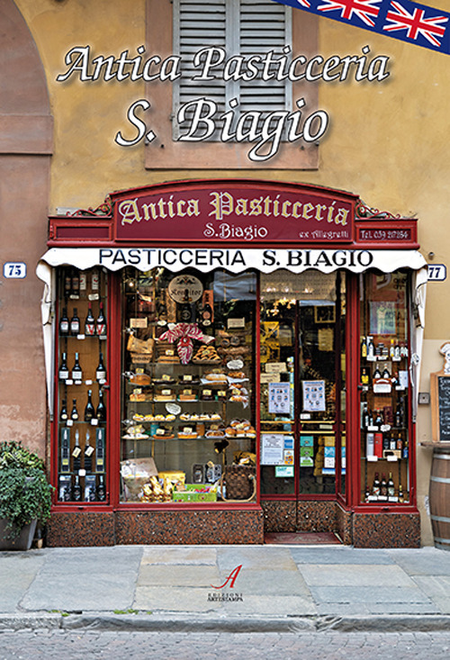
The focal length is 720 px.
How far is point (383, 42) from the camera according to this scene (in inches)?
360

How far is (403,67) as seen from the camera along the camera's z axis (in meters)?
9.12

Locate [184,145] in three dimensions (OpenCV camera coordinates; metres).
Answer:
(-0.51, -2.31, 9.02)

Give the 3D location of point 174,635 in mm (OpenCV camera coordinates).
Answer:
(-452, 2711, 6395)

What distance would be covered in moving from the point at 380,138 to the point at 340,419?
3631 millimetres

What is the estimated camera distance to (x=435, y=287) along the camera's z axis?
29.6 ft

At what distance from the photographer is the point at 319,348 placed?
31.7 ft

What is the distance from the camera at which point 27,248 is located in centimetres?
886

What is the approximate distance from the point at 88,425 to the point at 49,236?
7.73 ft

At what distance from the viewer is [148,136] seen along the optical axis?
29.4 feet

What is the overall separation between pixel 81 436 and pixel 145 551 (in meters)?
1.59

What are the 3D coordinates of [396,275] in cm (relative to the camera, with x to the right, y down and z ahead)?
(216, -68, 905)

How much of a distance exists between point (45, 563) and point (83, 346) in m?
2.57

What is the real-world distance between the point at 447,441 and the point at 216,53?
5.63 metres

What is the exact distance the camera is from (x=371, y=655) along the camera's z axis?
601cm

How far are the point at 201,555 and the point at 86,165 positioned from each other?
490 centimetres

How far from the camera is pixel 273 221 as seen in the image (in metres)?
8.61

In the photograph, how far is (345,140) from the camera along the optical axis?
9.07 meters
